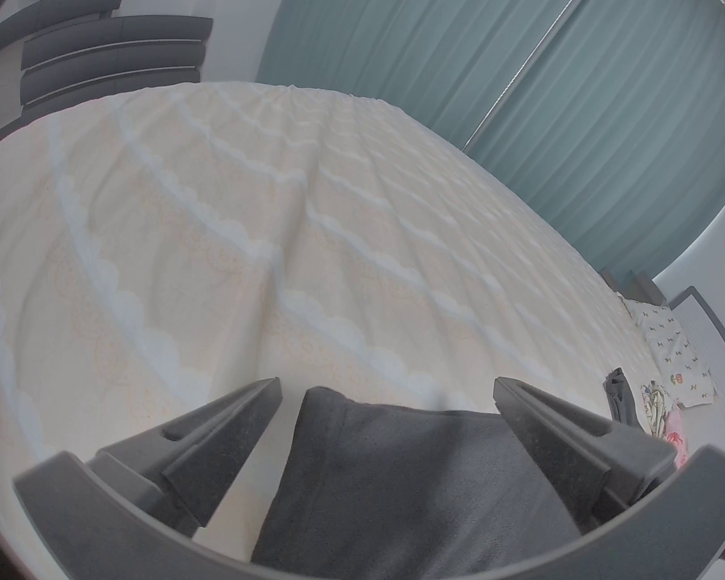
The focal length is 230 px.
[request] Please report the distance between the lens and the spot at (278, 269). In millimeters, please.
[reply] Around 139 millimetres.
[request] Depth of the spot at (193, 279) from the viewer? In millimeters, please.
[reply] Around 113 millimetres.
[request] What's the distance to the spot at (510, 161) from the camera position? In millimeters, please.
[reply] Around 1046 millimetres.
